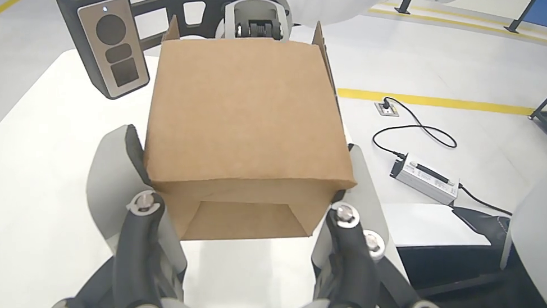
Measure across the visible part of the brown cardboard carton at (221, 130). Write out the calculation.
True size ~ 7.8 cm
Opposite edges: (147, 130), (342, 130)
Size in pixels = 342 - 147 = 195 px
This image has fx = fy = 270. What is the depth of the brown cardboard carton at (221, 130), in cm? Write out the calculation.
Depth = focal length * true size / size in pixels = 270 * 7.8 / 195 = 10.8 cm
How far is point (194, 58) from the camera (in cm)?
12.6
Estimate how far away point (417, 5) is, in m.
2.945
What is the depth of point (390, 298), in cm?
7.8
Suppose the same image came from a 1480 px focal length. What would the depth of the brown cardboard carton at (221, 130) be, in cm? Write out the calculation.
Depth = focal length * true size / size in pixels = 1480 * 7.8 / 195 = 59.2 cm
